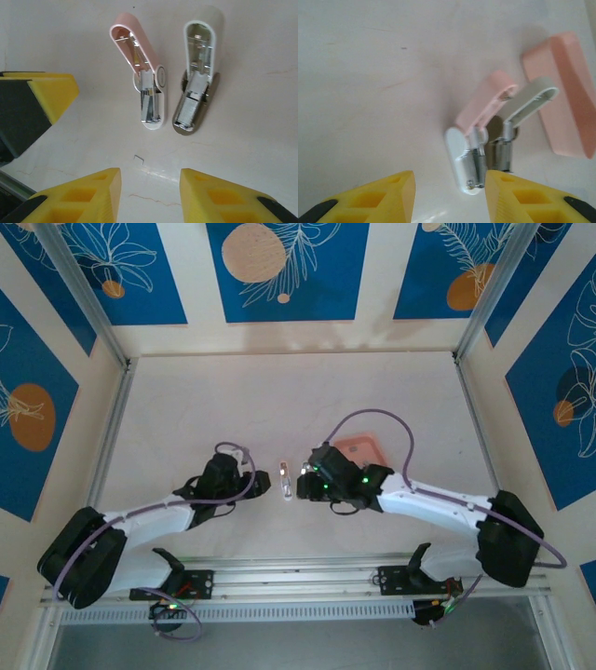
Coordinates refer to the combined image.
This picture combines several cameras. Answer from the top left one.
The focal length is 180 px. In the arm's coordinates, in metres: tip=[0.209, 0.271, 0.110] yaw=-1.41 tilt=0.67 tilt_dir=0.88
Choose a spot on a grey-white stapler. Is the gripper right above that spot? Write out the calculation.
Grey-white stapler: at (196, 83)
Spot straight below the gripper: (195, 147)
Error right in the picture ≈ 0.006 m
Error up in the picture ≈ 0.060 m
Picture right, in the arm's axes = (cos(yaw), sin(yaw)) = (cos(-1.41), sin(-1.41)) = (0.160, -0.987)
Picture up, in the arm's axes = (-sin(yaw), cos(yaw)) = (0.987, 0.160)
Move = error right × picture right + error up × picture up = 0.006 × (0.160, -0.987) + 0.060 × (0.987, 0.160) = (0.060, 0.004) m
Target = tip + move = (0.209, 0.271) + (0.060, 0.004) = (0.269, 0.275) m
Distance to move = √(0.060² + 0.004²) = 0.060 m
Lined up (within 0.02 m)? 0.060 ≥ 0.02, so no
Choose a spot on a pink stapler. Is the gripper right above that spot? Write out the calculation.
Pink stapler: at (146, 97)
Spot straight below the gripper: (195, 147)
Error right in the picture ≈ -0.046 m
Error up in the picture ≈ 0.049 m
Picture right, in the arm's axes = (cos(yaw), sin(yaw)) = (cos(-1.41), sin(-1.41)) = (0.160, -0.987)
Picture up, in the arm's axes = (-sin(yaw), cos(yaw)) = (0.987, 0.160)
Move = error right × picture right + error up × picture up = -0.046 × (0.160, -0.987) + 0.049 × (0.987, 0.160) = (0.041, 0.053) m
Target = tip + move = (0.209, 0.271) + (0.041, 0.053) = (0.250, 0.324) m
Distance to move = √(0.041² + 0.053²) = 0.067 m
Lined up (within 0.02 m)? 0.067 ≥ 0.02, so no
